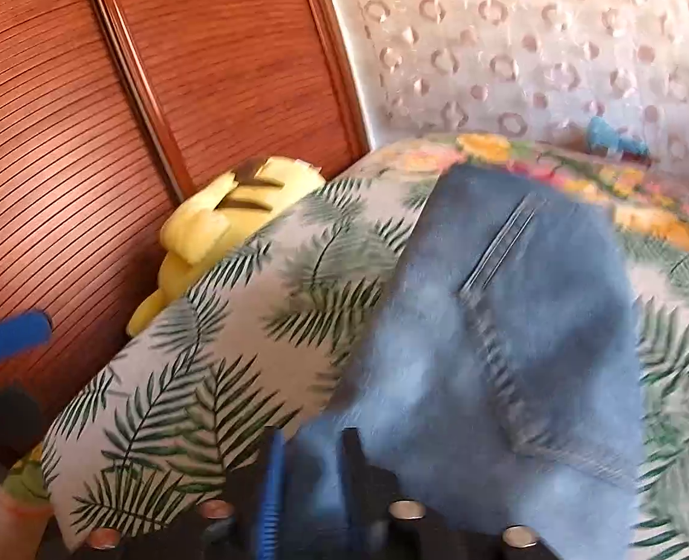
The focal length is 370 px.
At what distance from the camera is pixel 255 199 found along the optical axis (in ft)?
2.327

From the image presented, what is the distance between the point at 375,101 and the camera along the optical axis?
215.3 centimetres

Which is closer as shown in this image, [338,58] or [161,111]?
[161,111]

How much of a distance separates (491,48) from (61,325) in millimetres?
2063

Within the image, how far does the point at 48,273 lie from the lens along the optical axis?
1.899 feet

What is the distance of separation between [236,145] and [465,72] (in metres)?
1.455

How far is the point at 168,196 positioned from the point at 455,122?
66.94 inches

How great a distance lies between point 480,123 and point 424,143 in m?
0.766

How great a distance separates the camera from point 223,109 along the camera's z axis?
83.4cm

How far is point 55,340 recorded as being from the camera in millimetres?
602

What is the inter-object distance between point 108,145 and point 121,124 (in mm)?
54

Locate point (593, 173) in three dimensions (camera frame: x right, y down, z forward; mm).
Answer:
(835, -397, 1041)

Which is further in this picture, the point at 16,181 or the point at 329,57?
the point at 329,57

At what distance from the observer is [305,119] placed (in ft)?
3.544

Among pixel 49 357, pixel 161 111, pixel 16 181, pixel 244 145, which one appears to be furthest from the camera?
pixel 244 145

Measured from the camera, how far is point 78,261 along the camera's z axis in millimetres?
632

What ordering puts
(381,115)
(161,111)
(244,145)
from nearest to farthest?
(161,111)
(244,145)
(381,115)

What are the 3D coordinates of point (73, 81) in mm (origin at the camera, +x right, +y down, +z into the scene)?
(-513, -433, 538)

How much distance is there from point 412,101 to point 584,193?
1.345m

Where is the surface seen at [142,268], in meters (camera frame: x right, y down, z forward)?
(-0.447, -0.040, 0.763)

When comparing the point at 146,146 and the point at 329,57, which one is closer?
the point at 146,146

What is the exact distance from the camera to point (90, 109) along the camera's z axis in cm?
58.8

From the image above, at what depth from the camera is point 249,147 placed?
928 millimetres
